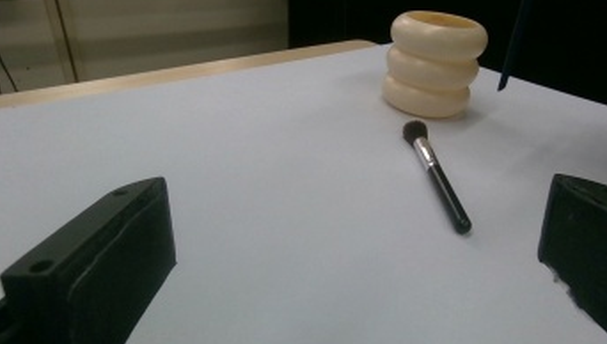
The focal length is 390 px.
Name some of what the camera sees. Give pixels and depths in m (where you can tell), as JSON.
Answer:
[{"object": "cream ribbed cup", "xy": [433, 62], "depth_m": 0.391}, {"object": "black makeup brush", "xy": [437, 181], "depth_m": 0.302}, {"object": "slim dark stick", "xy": [520, 23]}]

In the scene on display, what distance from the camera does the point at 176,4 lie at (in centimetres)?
150.0

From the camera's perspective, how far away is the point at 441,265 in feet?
0.784

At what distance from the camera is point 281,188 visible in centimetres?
29.5

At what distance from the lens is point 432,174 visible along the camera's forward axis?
31.3 centimetres

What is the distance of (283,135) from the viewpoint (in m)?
0.366

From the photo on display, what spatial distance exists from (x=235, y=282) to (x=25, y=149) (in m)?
0.222

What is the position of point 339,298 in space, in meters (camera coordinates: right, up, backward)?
(0.020, -0.070, -0.213)

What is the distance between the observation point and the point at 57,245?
0.062 m

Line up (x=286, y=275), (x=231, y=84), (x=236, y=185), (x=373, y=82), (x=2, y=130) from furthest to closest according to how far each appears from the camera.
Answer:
1. (x=373, y=82)
2. (x=231, y=84)
3. (x=2, y=130)
4. (x=236, y=185)
5. (x=286, y=275)

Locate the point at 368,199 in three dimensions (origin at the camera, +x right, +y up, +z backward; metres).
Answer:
(0.050, -0.021, -0.291)

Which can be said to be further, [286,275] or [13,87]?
[13,87]

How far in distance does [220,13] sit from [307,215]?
157.5 cm

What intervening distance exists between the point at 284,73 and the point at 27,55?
3.815 feet

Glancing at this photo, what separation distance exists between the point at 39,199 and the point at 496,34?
1.071m

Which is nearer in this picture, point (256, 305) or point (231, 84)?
point (256, 305)

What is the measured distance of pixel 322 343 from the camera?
0.190m

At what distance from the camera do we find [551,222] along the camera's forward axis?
0.083 metres
